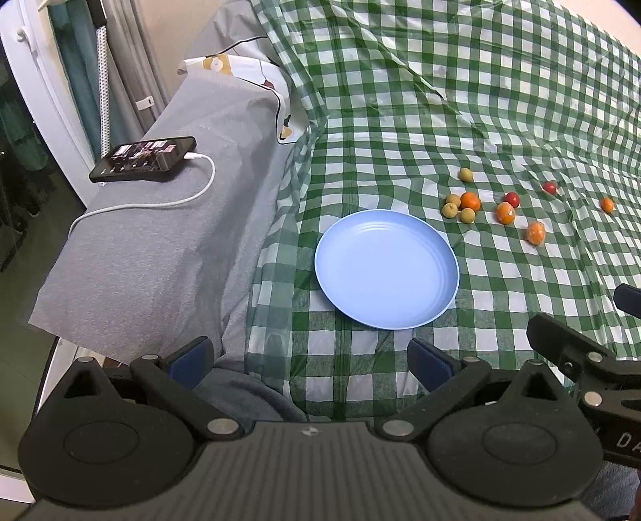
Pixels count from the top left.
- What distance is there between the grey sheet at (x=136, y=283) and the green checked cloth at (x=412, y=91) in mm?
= 656
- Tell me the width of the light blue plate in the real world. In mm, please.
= 197
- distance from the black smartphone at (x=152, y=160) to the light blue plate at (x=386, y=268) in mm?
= 338
